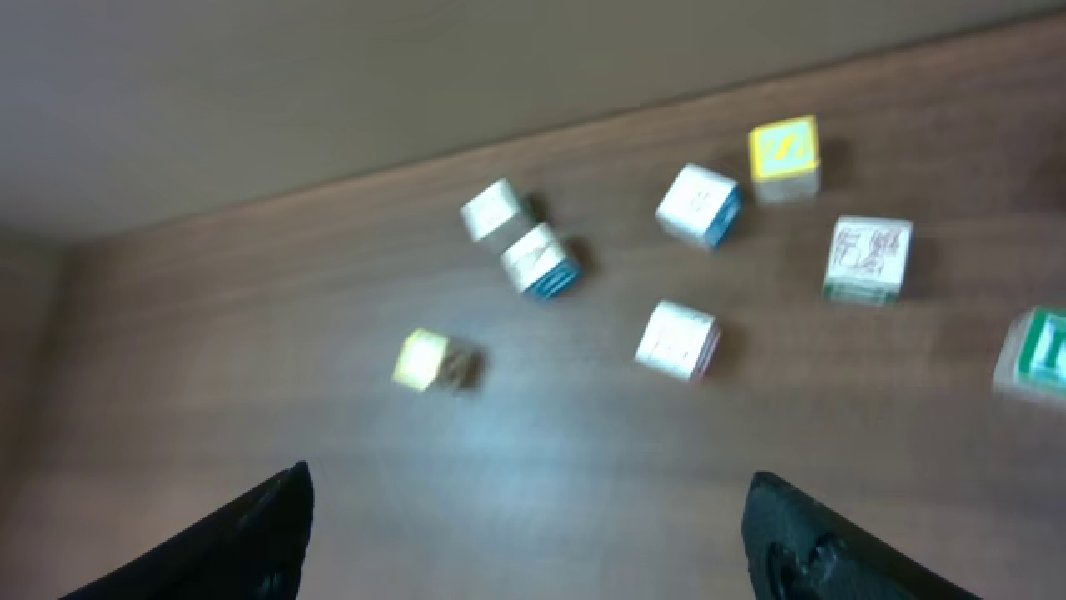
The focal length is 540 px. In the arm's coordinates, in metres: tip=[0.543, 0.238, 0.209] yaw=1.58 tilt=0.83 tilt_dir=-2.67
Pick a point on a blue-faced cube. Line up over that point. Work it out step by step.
Blue-faced cube: at (697, 210)
Going straight down, the gripper lands at: (710, 476)
Gap right in the picture ≈ 0.009 m, after correcting for the viewing angle (in raw pixels, the point is left of the landing spot)
Gap up in the picture ≈ 0.137 m
Picture right, in the arm's axes = (cos(yaw), sin(yaw)) = (cos(1.58), sin(1.58)) = (-0.009, 1.000)
Picture up, in the arm's axes = (-sin(yaw), cos(yaw)) = (-1.000, -0.009)
Move = gap right × picture right + gap up × picture up = 0.009 × (-0.009, 1.000) + 0.137 × (-1.000, -0.009) = (-0.137, 0.008) m
Goal = tip + move = (0.543, 0.238) + (-0.137, 0.008) = (0.406, 0.246) m
Length of the move = √((-0.137)² + 0.008²) = 0.137 m
Lined up before the move (within 0.02 m)? 0.137 ≥ 0.02, so no
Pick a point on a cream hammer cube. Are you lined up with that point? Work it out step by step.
Cream hammer cube: at (783, 142)
Going straight down, the gripper lands at: (710, 476)
Gap right in the picture ≈ 0.056 m
Gap up in the picture ≈ 0.166 m
Picture right, in the arm's axes = (cos(yaw), sin(yaw)) = (cos(1.58), sin(1.58)) = (-0.009, 1.000)
Picture up, in the arm's axes = (-sin(yaw), cos(yaw)) = (-1.000, -0.009)
Move = gap right × picture right + gap up × picture up = 0.056 × (-0.009, 1.000) + 0.166 × (-1.000, -0.009) = (-0.167, 0.055) m
Goal = tip + move = (0.543, 0.238) + (-0.167, 0.055) = (0.376, 0.293) m
Length of the move = √((-0.167)² + 0.055²) = 0.176 m
Lined up (within 0.02 m)? 0.176 ≥ 0.02, so no
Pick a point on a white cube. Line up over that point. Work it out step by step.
White cube: at (678, 340)
Going straight down, the gripper lands at: (710, 476)
Gap right in the picture ≈ -0.005 m
Gap up in the picture ≈ 0.067 m
Picture right, in the arm's axes = (cos(yaw), sin(yaw)) = (cos(1.58), sin(1.58)) = (-0.009, 1.000)
Picture up, in the arm's axes = (-sin(yaw), cos(yaw)) = (-1.000, -0.009)
Move = gap right × picture right + gap up × picture up = -0.005 × (-0.009, 1.000) + 0.067 × (-1.000, -0.009) = (-0.067, -0.006) m
Goal = tip + move = (0.543, 0.238) + (-0.067, -0.006) = (0.476, 0.232) m
Length of the move = √((-0.067)² + (-0.006)²) = 0.067 m
Lined up before the move (within 0.02 m)? 0.067 ≥ 0.02, so no
